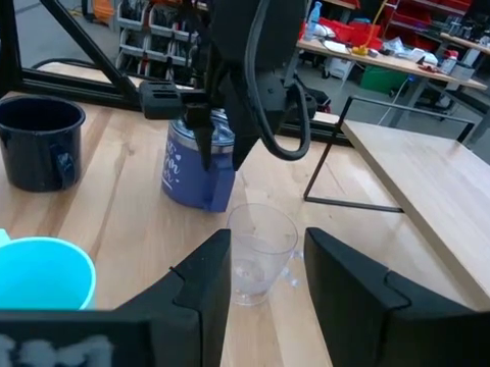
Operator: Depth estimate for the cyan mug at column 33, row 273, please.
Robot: 25.4 cm
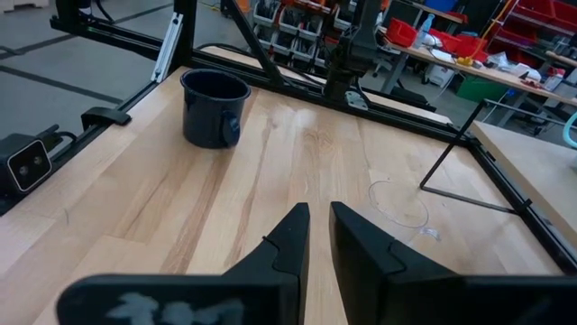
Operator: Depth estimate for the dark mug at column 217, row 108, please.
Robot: 39.9 cm
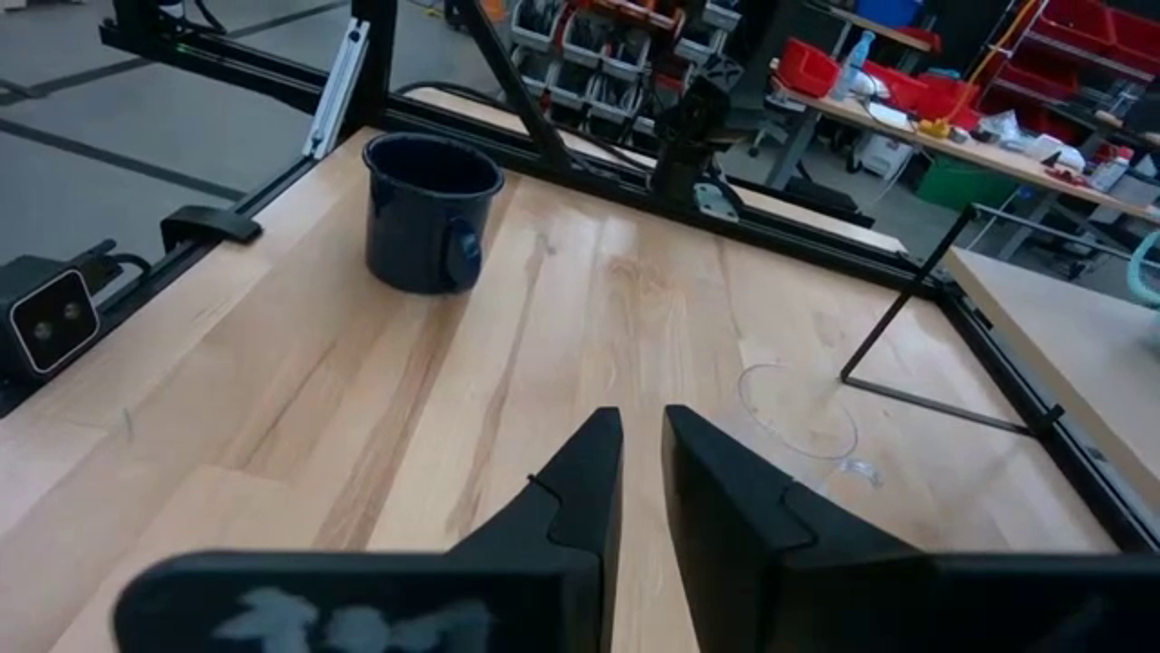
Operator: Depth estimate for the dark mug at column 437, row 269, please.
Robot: 42.9 cm
